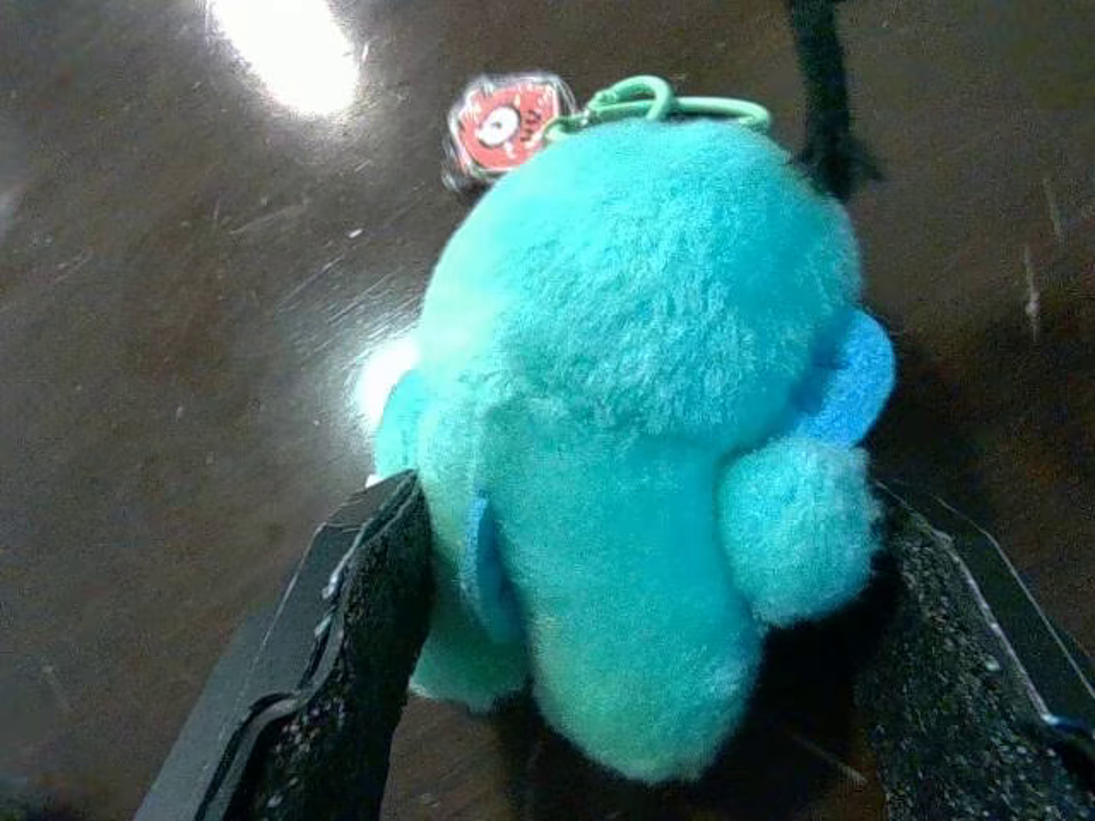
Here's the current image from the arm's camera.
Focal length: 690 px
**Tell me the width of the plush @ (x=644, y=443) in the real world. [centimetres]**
Roughly 6.0 cm.

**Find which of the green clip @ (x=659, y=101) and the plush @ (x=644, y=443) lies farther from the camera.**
The green clip.

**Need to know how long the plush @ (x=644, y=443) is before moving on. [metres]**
Roughly 0.084 m.

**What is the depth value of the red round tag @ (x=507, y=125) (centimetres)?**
Roughly 15.4 cm.

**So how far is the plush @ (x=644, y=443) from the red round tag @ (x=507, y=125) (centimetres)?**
Roughly 10.1 cm.

